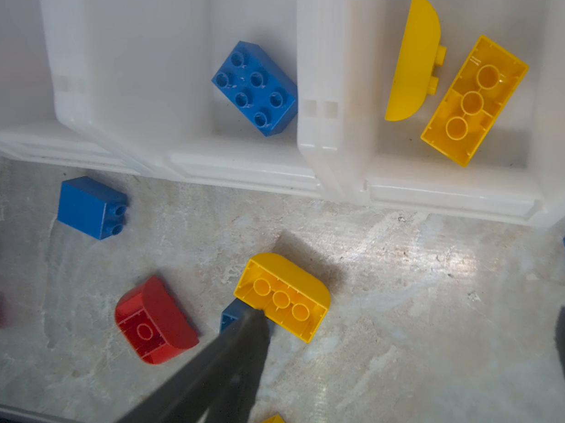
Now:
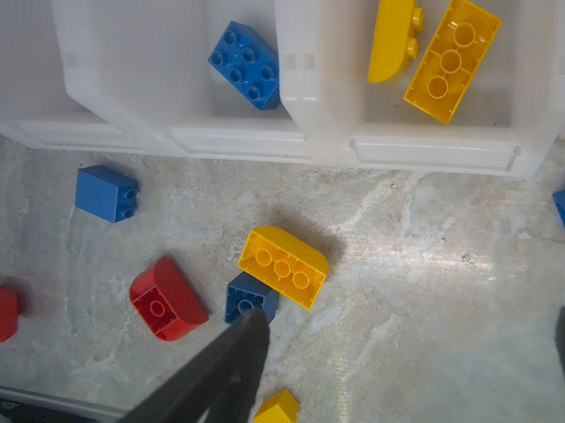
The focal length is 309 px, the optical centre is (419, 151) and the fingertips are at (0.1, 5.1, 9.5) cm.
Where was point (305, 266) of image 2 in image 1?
[306, 298]
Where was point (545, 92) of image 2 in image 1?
out of view
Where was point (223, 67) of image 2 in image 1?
[229, 90]
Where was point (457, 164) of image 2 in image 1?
[474, 209]
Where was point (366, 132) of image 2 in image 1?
[380, 173]
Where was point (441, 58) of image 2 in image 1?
[462, 99]
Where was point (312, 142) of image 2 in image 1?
[324, 181]
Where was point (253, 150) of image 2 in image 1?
[258, 180]
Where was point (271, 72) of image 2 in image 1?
[280, 99]
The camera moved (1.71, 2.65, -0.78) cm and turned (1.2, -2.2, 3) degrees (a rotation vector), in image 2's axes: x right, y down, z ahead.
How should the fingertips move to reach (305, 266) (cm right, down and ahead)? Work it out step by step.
Same point in image 1: (306, 298)
Lens distortion: small
Corrected for the turn = (306, 298) rotated by (-1.2, 2.2, -3) degrees = (326, 309)
Parallax in y = 309 − 266 = 43 px
Pixels from centre = 309 − 151 = 158 px
Depth = (focal length × move down − pixels from centre × move ahead) ÷ parallax = (309 × 2.65 − 158 × (-0.78)) ÷ 43 = (818.85 − (-123.24)) ÷ 43 = 942.09 ÷ 43 = 21.9 cm
Right of the camera ≈ -8.1 cm
Down from the camera ≈ 7.6 cm
Offset = (right, down, depth) − fingertips = (-8.1, 7.6, 21.9) − (0.1, 5.1, 9.5) = (-8.2, 2.5, 12.4) cm
Would the fingertips close on that exact spot? no
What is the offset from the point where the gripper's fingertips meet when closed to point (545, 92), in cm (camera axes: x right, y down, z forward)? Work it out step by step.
Same point in image 1: out of view, so can't triangulate
Depth ≈ 13.3 cm
Right of the camera ≈ 5.5 cm
Down from the camera ≈ -2.4 cm
Offset = (right, down, depth) − fingertips = (5.5, -2.4, 13.3) − (0.1, 5.1, 9.5) = (5.4, -7.5, 3.8) cm
Would the fingertips close on that exact spot? no
